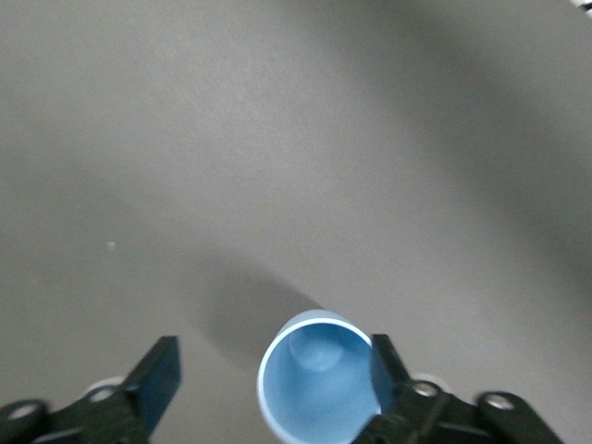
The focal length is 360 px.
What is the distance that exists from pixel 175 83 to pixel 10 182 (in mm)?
177

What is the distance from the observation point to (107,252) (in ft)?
1.056

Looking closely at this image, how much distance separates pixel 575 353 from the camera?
31.0 cm

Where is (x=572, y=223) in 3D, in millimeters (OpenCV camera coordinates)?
(246, -2, 319)

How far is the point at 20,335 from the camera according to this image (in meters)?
0.316

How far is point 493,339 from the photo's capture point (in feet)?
1.023

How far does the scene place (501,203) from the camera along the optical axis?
322 millimetres

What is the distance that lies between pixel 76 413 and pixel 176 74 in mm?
310

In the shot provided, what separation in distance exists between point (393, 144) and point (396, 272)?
11.6cm

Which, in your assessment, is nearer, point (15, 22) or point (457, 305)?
point (457, 305)

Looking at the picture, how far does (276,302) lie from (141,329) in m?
0.122

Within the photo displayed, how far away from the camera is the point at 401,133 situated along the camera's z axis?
32.8 cm

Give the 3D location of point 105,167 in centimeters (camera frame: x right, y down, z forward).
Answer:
(-17.8, -5.4, 32.9)

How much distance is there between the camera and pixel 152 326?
0.316m

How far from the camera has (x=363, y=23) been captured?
0.338 meters

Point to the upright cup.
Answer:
(318, 384)
